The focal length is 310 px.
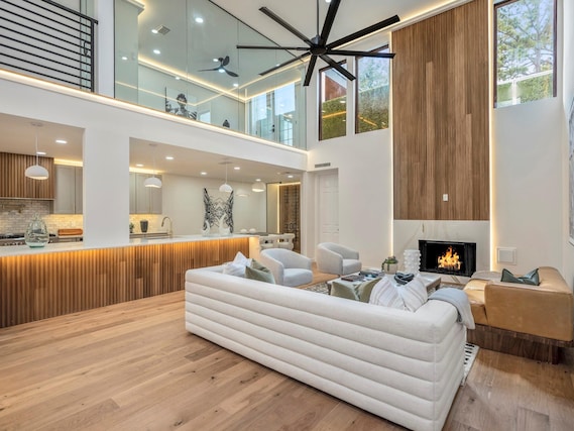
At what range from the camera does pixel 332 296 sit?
2.42 metres

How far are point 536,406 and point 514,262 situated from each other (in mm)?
3838

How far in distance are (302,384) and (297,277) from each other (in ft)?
6.99

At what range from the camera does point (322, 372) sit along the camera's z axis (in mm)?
2264

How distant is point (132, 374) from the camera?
2.63m

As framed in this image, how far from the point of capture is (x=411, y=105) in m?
6.32

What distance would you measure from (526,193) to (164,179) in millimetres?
8266

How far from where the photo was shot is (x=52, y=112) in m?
4.00

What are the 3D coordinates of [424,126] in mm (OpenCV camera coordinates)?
(2766, -1788, 6144)

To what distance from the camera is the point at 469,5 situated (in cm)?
564

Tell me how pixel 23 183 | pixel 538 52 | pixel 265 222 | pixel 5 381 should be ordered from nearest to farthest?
pixel 5 381 < pixel 538 52 < pixel 23 183 < pixel 265 222

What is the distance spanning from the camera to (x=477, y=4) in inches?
219

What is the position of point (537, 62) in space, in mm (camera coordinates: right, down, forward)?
(4214, -2581, 5111)

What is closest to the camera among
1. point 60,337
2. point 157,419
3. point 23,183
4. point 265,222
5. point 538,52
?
point 157,419

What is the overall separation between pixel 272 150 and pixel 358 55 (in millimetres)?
3451

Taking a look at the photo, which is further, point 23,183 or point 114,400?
point 23,183

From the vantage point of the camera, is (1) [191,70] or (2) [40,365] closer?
(2) [40,365]

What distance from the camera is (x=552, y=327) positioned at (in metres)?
2.72

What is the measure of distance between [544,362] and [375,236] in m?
4.28

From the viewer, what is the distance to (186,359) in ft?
9.47

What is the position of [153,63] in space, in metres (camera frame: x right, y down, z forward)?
(-2.47, -2.83, 5.73)

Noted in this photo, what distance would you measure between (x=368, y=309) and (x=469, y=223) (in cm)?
459

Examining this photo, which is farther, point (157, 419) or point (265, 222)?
point (265, 222)
